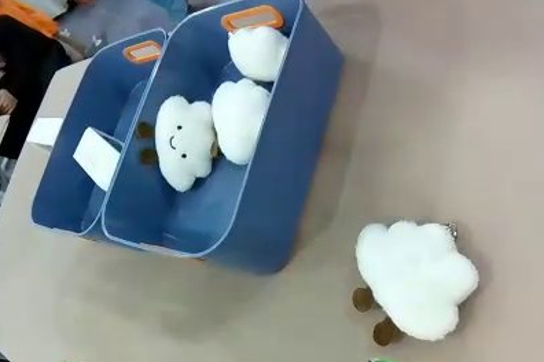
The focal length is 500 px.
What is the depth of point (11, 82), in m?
2.234
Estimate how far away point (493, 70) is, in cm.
36.2
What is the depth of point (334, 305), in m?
0.412
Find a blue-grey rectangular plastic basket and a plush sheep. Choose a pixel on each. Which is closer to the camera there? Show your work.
Blue-grey rectangular plastic basket: pixel (236, 220), depth ≈ 39.2 cm
Plush sheep: pixel (184, 126), depth ≈ 52.3 cm
Depths: 39.2 < 52.3
Closer: blue-grey rectangular plastic basket
